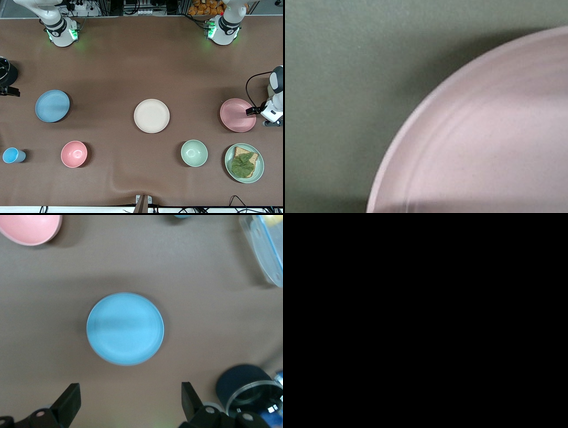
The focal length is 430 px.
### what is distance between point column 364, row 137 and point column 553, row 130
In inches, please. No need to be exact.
3 inches

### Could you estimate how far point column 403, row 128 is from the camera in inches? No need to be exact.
7 inches

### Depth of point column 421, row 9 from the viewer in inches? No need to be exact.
8 inches

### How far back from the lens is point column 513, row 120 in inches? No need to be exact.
8 inches

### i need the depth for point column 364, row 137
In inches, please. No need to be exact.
8 inches

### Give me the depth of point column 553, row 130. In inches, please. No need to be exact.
8 inches

